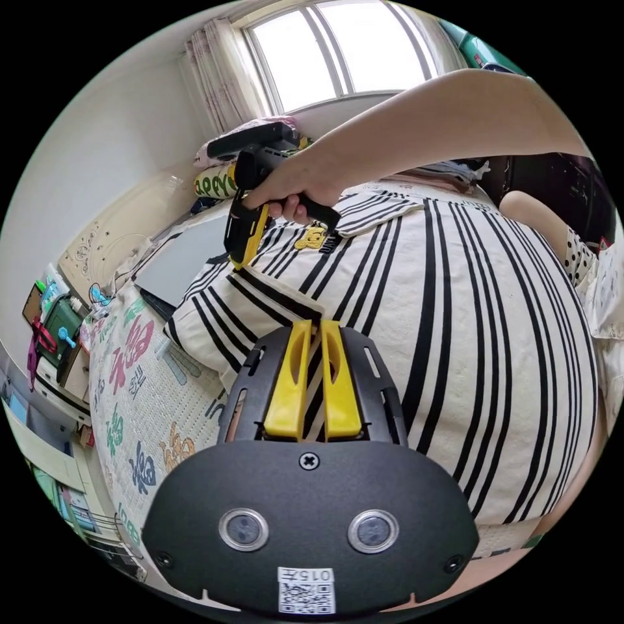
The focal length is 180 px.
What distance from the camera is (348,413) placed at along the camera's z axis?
0.219 feet

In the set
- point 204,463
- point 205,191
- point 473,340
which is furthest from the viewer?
point 205,191

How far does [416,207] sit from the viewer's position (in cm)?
32.3

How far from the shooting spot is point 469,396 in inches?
4.75

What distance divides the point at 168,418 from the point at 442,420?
32.6 cm

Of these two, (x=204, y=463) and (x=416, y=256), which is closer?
(x=204, y=463)

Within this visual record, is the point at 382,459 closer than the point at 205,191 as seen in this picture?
Yes

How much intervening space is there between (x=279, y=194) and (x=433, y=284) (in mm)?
213

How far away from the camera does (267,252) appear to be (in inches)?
13.60

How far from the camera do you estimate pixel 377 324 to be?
0.625 feet

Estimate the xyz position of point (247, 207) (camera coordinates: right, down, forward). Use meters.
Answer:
(-0.074, -0.126, 0.177)

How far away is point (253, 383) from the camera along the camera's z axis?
0.255 ft

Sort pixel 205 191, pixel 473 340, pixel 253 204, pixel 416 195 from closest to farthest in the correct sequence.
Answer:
pixel 473 340
pixel 253 204
pixel 416 195
pixel 205 191

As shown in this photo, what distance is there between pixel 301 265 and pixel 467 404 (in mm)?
282

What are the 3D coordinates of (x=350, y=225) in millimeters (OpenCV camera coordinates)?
(71, -180, 322)

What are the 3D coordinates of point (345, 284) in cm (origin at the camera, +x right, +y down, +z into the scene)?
(4.3, -4.6, 23.8)

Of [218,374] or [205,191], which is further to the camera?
[205,191]

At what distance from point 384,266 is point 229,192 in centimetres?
161.0

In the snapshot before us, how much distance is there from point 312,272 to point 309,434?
0.212 meters

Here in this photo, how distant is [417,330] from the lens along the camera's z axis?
174mm

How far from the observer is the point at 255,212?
181 mm

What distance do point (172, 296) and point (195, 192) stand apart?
1.877 metres

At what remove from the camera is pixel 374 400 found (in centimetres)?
7.1
